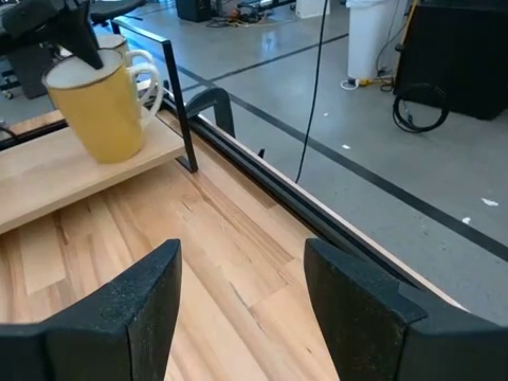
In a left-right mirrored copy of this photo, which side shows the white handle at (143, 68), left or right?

right

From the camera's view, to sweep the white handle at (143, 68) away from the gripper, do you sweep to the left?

yes

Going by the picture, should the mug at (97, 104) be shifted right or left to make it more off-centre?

left

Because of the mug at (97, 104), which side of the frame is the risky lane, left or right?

left

